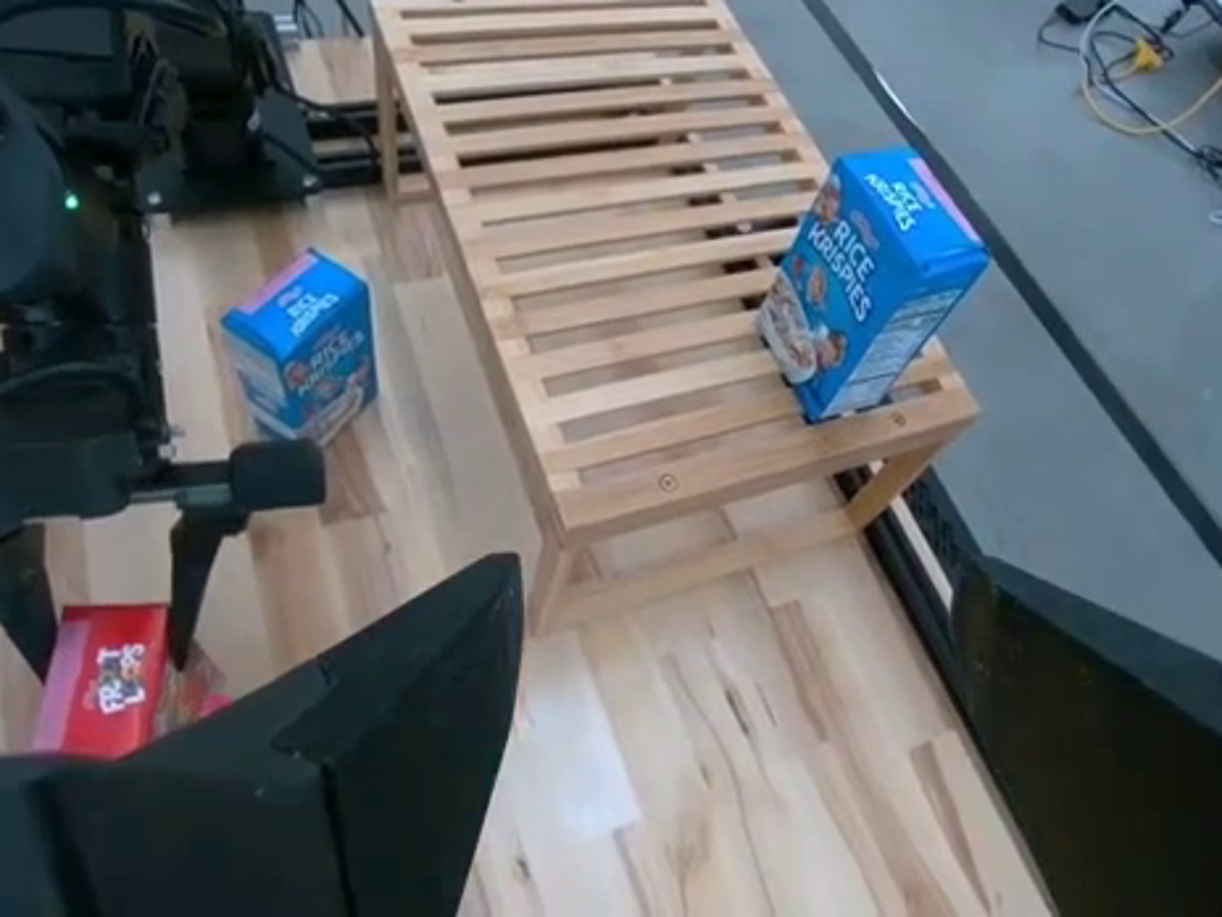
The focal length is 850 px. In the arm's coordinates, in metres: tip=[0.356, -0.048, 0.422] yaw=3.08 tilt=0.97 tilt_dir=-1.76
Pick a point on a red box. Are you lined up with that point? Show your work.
Red box: pixel (117, 691)
Going straight down, the gripper lands: below the picture
Offset right in the picture ≈ -0.193 m
Offset up in the picture ≈ 0.069 m
Picture right, in the arm's axes = (cos(yaw), sin(yaw)) = (cos(3.08), sin(3.08)) = (-0.998, 0.062)
Picture up, in the arm's axes = (-sin(yaw), cos(yaw)) = (-0.062, -0.998)
Move = offset right · picture right + offset up · picture up = -0.193 · (-0.998, 0.062) + 0.069 · (-0.062, -0.998) = (0.188, -0.081) m
New position = tip + move = (0.356, -0.048) + (0.188, -0.081) = (0.544, -0.129) m
Distance to move = √(0.188² + (-0.081)²) = 0.205 m
Lined up (within 0.02 m)? 0.205 ≥ 0.02, so no
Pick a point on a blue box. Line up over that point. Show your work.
Blue box: pixel (883, 262)
Going straight down, the gripper lands: below the picture
Offset right in the picture ≈ 0.117 m
Offset up in the picture ≈ 0.237 m
Picture right, in the arm's axes = (cos(yaw), sin(yaw)) = (cos(3.08), sin(3.08)) = (-0.998, 0.062)
Picture up, in the arm's axes = (-sin(yaw), cos(yaw)) = (-0.062, -0.998)
Move = offset right · picture right + offset up · picture up = 0.117 · (-0.998, 0.062) + 0.237 · (-0.062, -0.998) = (-0.131, -0.229) m
New position = tip + move = (0.356, -0.048) + (-0.131, -0.229) = (0.225, -0.277) m
Distance to move = √((-0.131)² + (-0.229)²) = 0.264 m
Lined up already (within 0.02 m)? 0.264 ≥ 0.02, so no
